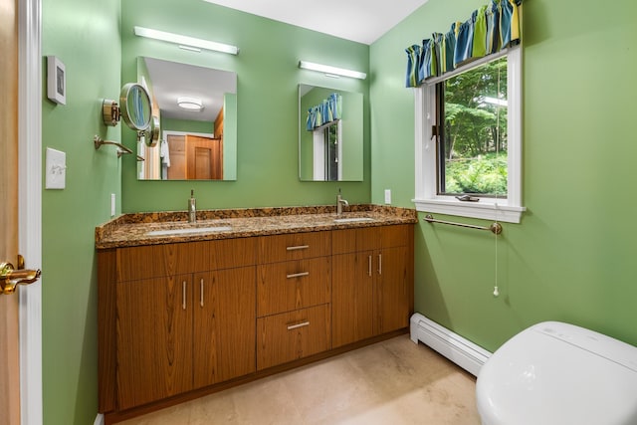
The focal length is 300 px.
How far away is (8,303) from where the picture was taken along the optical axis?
63 centimetres

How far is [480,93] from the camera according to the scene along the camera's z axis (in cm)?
183

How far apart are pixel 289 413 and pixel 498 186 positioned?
1.68 metres

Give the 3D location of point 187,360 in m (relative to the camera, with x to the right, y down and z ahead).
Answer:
(-0.66, 0.75, 1.50)

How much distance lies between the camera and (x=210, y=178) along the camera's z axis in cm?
207

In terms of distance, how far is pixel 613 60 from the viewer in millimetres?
1176

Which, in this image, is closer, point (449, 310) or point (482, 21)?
point (482, 21)

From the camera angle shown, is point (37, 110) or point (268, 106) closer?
point (37, 110)

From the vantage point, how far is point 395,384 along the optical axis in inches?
65.9

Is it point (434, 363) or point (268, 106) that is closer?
point (434, 363)

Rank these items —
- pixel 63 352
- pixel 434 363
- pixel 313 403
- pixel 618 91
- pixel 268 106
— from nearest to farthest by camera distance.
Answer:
pixel 63 352
pixel 618 91
pixel 313 403
pixel 434 363
pixel 268 106

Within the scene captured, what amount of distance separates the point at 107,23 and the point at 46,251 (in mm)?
1329

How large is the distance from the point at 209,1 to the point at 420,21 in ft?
4.81

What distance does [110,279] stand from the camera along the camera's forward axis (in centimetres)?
136

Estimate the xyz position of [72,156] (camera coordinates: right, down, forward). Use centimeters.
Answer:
(-84, -19, 101)

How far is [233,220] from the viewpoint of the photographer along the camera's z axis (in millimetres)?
2092

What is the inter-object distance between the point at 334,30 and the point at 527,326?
2.41m

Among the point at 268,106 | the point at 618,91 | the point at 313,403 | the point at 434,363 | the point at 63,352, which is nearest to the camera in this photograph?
the point at 63,352

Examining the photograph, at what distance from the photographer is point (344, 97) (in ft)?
8.23

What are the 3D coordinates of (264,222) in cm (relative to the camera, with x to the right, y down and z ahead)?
(-36, 7, 197)

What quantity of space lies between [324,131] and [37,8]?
186cm

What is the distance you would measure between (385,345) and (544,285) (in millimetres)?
1077

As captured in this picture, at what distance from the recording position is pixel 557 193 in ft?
4.49
